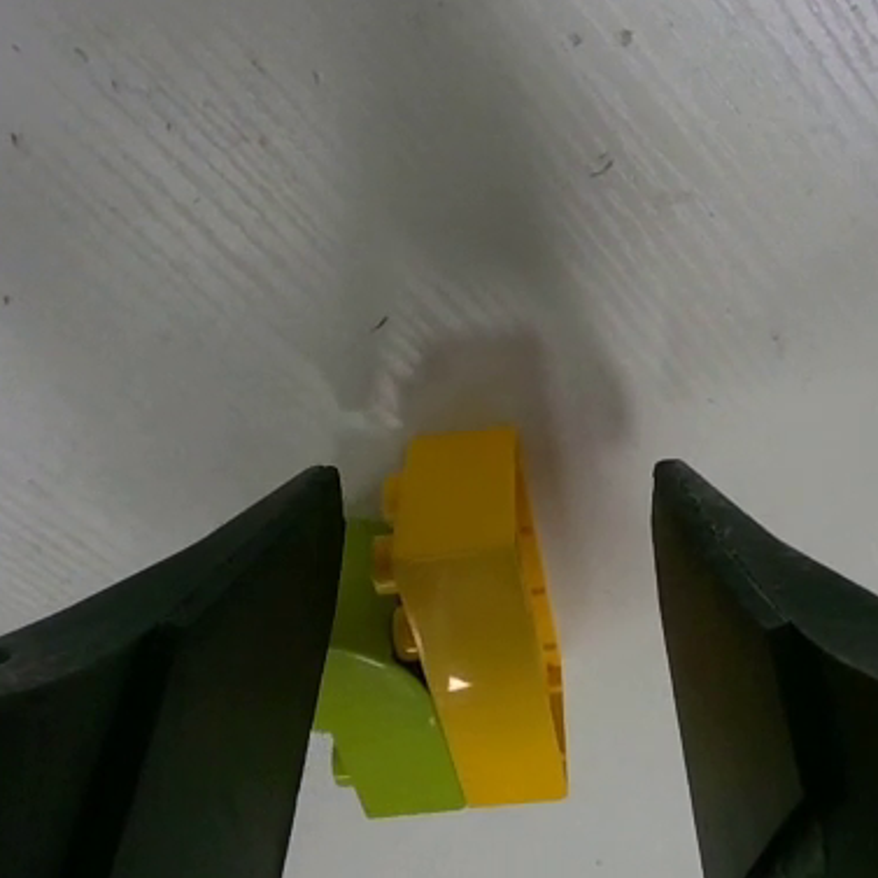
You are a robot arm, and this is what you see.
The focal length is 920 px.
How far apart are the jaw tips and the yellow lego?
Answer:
~0.8 inches
